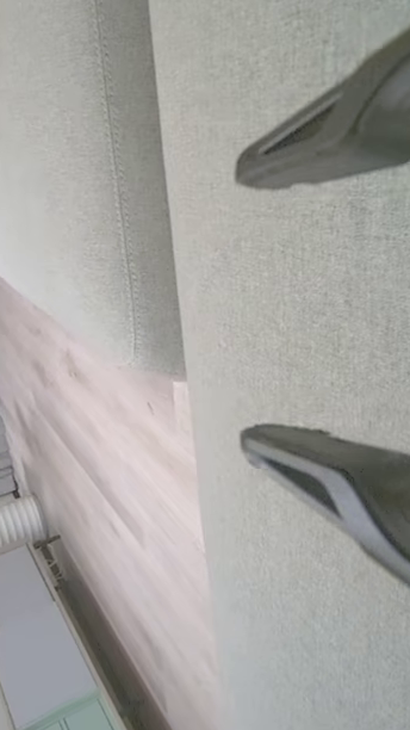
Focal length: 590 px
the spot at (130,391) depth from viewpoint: 5.4 feet.
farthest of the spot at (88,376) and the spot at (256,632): The spot at (88,376).
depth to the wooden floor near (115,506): 6.9 feet.
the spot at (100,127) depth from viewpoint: 1.7 feet.
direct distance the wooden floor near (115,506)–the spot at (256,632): 5.7 feet.
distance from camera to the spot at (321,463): 0.3 feet.
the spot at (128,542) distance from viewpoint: 6.8 feet.
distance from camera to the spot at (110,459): 6.6 feet.
